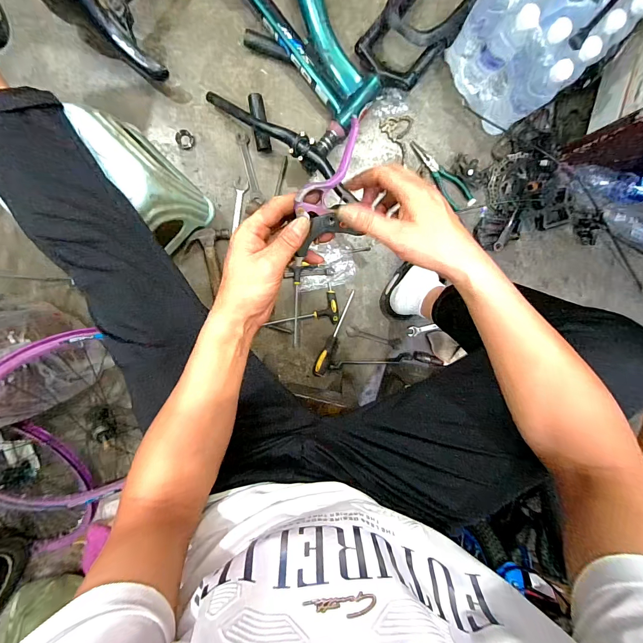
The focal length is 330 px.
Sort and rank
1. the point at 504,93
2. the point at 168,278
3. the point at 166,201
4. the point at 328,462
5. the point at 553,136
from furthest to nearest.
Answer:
1. the point at 553,136
2. the point at 504,93
3. the point at 166,201
4. the point at 168,278
5. the point at 328,462

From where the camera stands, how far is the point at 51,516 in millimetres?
836

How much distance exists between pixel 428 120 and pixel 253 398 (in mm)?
756

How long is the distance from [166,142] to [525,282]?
94.1cm

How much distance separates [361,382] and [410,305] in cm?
25.1

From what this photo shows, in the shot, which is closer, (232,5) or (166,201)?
(166,201)

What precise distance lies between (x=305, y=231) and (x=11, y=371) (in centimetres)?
57.5

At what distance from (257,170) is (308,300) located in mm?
328

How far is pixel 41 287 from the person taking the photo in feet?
2.608

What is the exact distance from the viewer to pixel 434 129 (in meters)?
0.799

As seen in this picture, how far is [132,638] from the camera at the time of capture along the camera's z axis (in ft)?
0.714

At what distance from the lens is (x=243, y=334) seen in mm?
356

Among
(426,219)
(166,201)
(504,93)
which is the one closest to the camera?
(426,219)

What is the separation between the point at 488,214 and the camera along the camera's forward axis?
0.829m

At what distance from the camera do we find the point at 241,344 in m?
0.359

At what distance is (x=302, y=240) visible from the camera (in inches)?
13.48

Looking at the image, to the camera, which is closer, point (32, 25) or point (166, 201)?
point (166, 201)

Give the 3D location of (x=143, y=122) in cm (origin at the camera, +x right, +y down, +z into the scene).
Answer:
(-40.5, -45.2, 76.0)

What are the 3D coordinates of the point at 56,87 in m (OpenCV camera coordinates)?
(-0.576, -0.509, 0.728)

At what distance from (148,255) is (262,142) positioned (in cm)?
39.5

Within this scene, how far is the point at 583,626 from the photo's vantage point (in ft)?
0.778

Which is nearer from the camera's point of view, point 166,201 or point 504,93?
point 166,201

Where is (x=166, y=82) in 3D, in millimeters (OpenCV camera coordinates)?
(-346, -531, 744)
